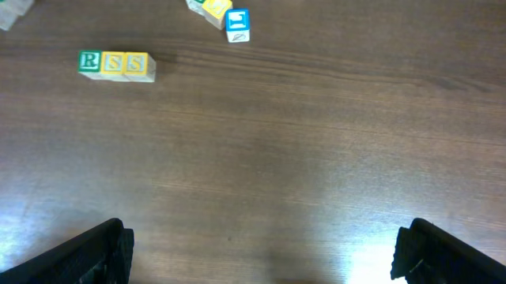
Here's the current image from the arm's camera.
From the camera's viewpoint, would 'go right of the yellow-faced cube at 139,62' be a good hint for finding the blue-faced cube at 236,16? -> yes
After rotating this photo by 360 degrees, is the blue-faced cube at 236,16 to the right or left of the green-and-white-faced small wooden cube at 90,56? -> right
